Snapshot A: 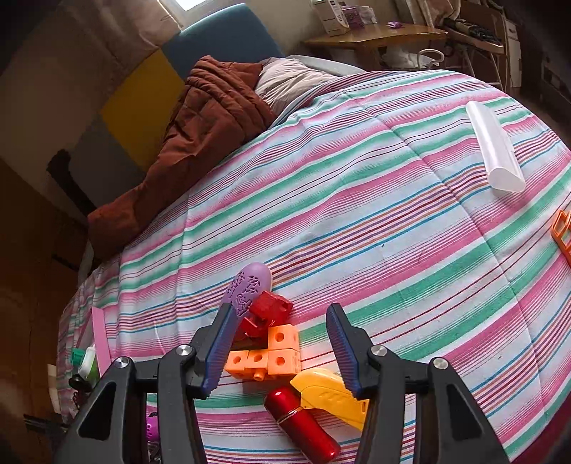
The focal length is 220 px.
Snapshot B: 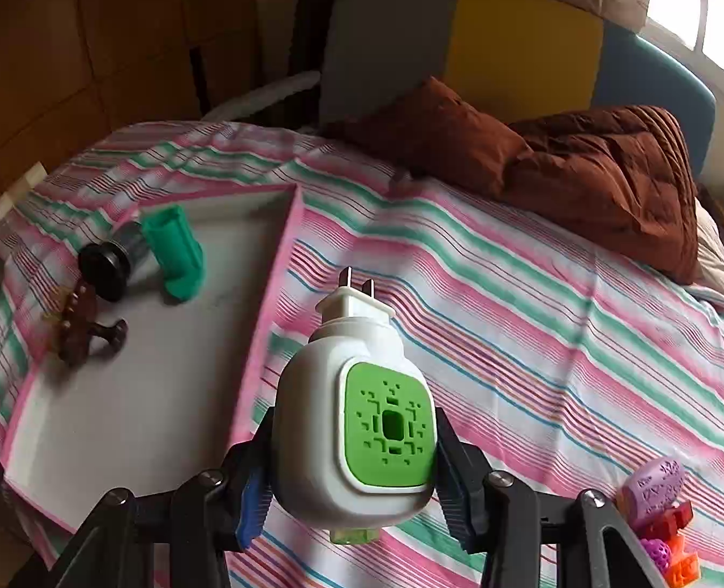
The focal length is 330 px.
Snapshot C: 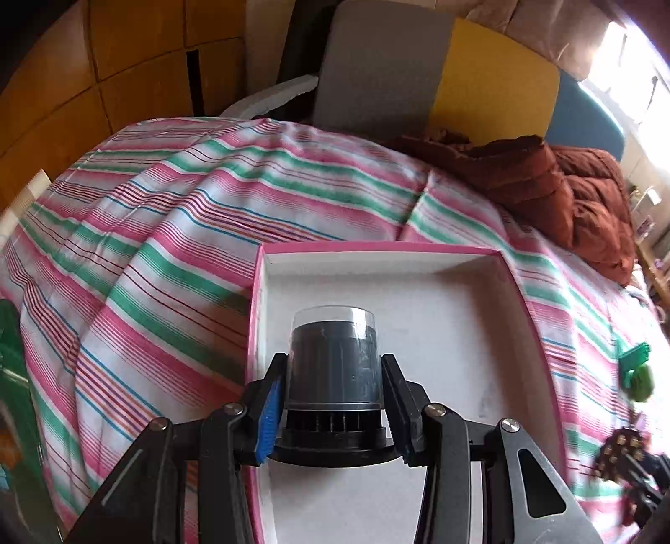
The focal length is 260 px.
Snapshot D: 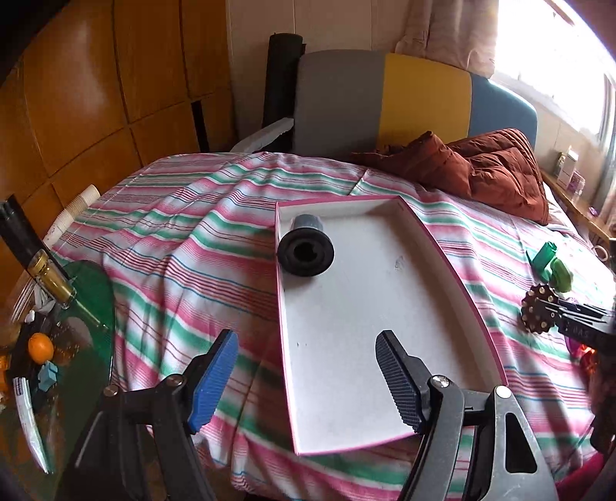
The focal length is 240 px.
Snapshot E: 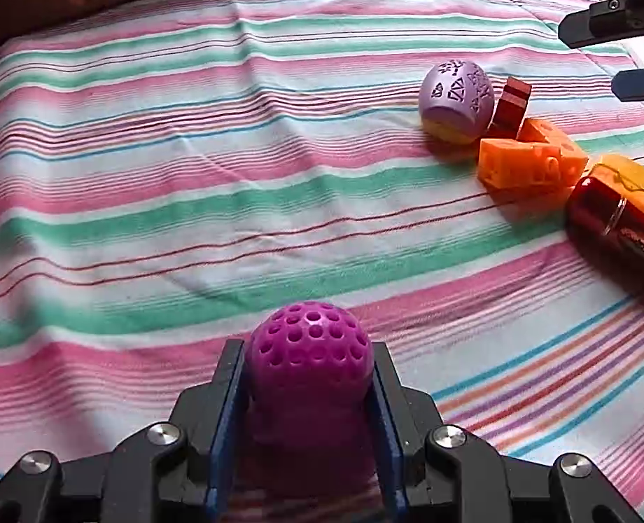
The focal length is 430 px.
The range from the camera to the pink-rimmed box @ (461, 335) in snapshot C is 17 cm.
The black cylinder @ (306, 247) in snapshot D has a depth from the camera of 25 cm.
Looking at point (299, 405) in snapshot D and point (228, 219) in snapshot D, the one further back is point (228, 219) in snapshot D.
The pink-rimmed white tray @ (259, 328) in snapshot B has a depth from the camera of 18 cm.
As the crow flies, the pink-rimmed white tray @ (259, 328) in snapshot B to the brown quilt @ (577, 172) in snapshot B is 34 cm.
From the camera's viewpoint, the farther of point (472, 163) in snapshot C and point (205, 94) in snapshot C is point (205, 94) in snapshot C.
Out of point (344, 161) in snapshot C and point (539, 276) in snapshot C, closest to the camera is point (539, 276) in snapshot C.
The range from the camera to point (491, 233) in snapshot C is 24 cm.
